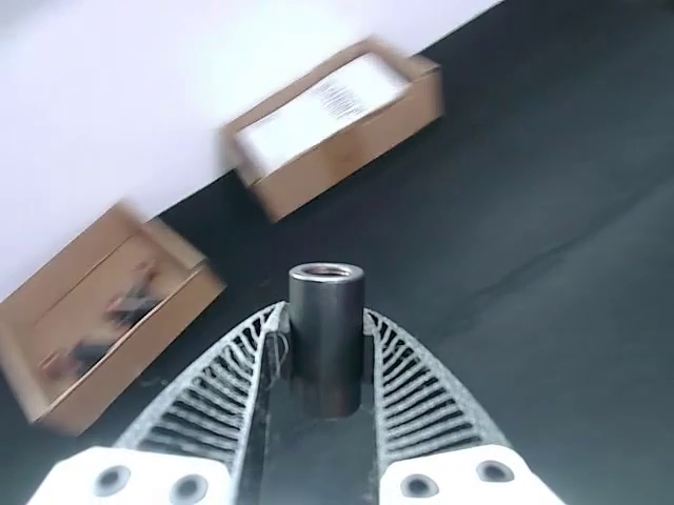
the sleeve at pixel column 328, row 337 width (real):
18 mm
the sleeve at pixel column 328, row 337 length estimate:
40 mm
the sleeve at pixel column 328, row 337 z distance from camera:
120 mm
